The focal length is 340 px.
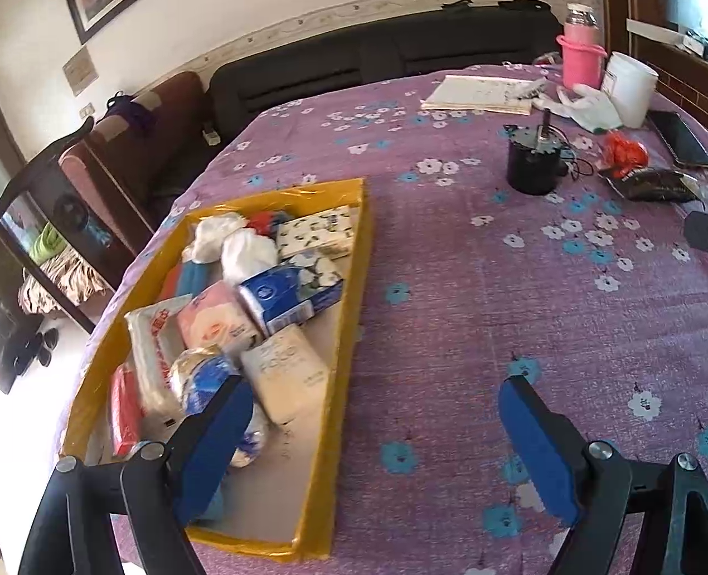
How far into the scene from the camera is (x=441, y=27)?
1.182 meters

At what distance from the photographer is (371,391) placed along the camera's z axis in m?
0.218

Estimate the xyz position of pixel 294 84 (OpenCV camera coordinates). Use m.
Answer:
(-0.300, -0.961, 1.415)

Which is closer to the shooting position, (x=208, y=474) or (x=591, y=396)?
(x=208, y=474)

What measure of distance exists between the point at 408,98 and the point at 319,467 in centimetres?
63.5

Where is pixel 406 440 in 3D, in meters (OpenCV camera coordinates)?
(0.031, 0.092, 0.190)

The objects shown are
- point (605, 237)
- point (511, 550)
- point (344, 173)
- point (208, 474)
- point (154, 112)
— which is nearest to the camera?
point (208, 474)

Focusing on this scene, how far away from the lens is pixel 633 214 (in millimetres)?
256

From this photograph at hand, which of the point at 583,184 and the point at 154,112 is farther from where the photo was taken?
the point at 154,112

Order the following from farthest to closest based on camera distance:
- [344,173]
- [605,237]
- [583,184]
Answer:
[344,173] > [583,184] > [605,237]

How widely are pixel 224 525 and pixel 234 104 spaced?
1775mm

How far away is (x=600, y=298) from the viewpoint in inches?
8.39

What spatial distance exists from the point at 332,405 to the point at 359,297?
97mm

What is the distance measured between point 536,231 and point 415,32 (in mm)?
1450

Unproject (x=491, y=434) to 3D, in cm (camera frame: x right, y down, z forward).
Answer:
(8.0, 8.8, 17.7)

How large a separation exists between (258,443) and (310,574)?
86 millimetres

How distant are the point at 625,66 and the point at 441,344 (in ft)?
1.624

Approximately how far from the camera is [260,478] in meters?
0.185

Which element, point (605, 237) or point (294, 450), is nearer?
point (294, 450)

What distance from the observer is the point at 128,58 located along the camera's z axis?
1445 mm

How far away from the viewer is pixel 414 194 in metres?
0.351

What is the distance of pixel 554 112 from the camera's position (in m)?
0.412

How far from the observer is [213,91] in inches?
57.73
